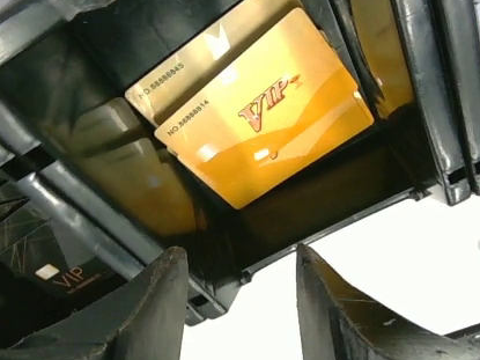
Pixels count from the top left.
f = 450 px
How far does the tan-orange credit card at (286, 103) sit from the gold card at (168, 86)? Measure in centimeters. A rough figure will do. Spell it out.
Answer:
six centimetres
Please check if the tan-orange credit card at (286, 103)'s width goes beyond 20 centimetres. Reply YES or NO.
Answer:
NO
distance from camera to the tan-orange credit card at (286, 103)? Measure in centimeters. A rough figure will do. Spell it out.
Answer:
twenty-one centimetres
